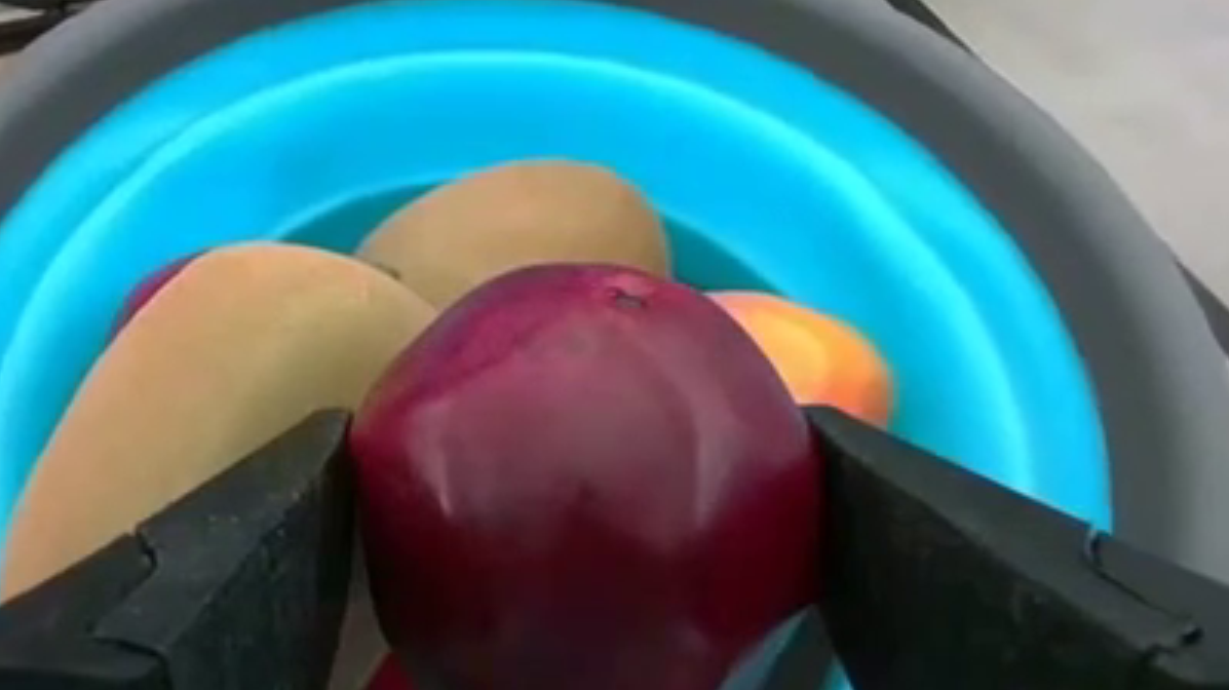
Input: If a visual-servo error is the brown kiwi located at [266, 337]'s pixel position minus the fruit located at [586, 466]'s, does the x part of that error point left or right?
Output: left
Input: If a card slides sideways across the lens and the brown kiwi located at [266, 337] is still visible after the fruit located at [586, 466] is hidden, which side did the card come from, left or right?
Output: right
